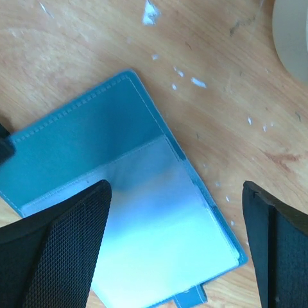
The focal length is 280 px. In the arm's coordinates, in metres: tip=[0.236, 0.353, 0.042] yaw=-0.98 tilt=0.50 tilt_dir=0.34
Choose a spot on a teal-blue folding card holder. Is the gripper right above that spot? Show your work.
Teal-blue folding card holder: at (98, 128)
Where the gripper would land: (174, 179)
Error right in the picture ≈ -0.040 m
Error up in the picture ≈ 0.030 m
Picture right, in the arm's axes = (cos(yaw), sin(yaw)) = (cos(-0.98), sin(-0.98)) = (0.557, -0.830)
Picture up, in the arm's axes = (-sin(yaw), cos(yaw)) = (0.830, 0.557)
Move = error right × picture right + error up × picture up = -0.040 × (0.557, -0.830) + 0.030 × (0.830, 0.557) = (0.003, 0.050) m
Target = tip + move = (0.236, 0.353) + (0.003, 0.050) = (0.239, 0.403) m
Distance to move = √(0.003² + 0.050²) = 0.050 m
Lined up (within 0.02 m)? 0.050 ≥ 0.02, so no
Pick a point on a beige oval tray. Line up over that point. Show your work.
Beige oval tray: at (290, 38)
Where the gripper would land: (174, 179)
Error right in the picture ≈ 0.049 m
Error up in the picture ≈ 0.075 m
Picture right, in the arm's axes = (cos(yaw), sin(yaw)) = (cos(-0.98), sin(-0.98)) = (0.557, -0.830)
Picture up, in the arm's axes = (-sin(yaw), cos(yaw)) = (0.830, 0.557)
Move = error right × picture right + error up × picture up = 0.049 × (0.557, -0.830) + 0.075 × (0.830, 0.557) = (0.090, 0.001) m
Target = tip + move = (0.236, 0.353) + (0.090, 0.001) = (0.326, 0.354) m
Distance to move = √(0.090² + 0.001²) = 0.090 m
Already lined up (within 0.02 m)? 0.090 ≥ 0.02, so no
